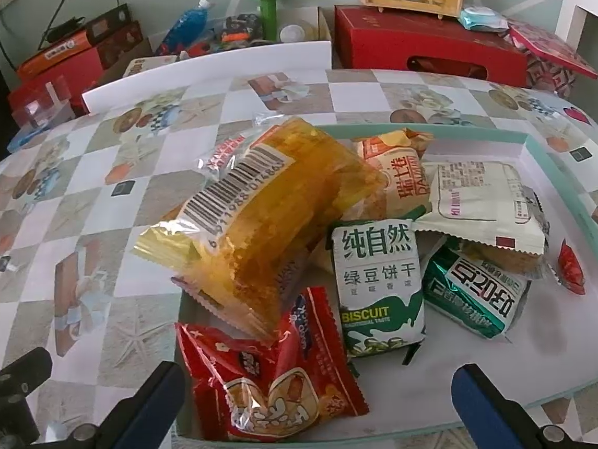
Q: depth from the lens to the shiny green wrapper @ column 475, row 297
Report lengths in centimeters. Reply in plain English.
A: From the lens, the shiny green wrapper @ column 475, row 297 is about 15.8cm away.
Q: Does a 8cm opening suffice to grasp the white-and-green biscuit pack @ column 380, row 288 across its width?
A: Yes
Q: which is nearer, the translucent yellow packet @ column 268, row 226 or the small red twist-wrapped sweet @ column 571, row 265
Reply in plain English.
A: Of the translucent yellow packet @ column 268, row 226 and the small red twist-wrapped sweet @ column 571, row 265, the lower depth value goes to the translucent yellow packet.
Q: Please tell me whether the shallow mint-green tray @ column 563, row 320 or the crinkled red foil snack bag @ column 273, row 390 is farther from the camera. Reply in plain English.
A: Between the shallow mint-green tray @ column 563, row 320 and the crinkled red foil snack bag @ column 273, row 390, the more distant from the lens is the shallow mint-green tray.
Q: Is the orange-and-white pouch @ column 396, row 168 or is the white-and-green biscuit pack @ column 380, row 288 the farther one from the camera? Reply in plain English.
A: Of the orange-and-white pouch @ column 396, row 168 and the white-and-green biscuit pack @ column 380, row 288, the one with the larger depth is the orange-and-white pouch.
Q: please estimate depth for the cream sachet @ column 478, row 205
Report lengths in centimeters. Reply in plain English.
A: Looking through the camera, the cream sachet @ column 478, row 205 is about 13.9cm away.
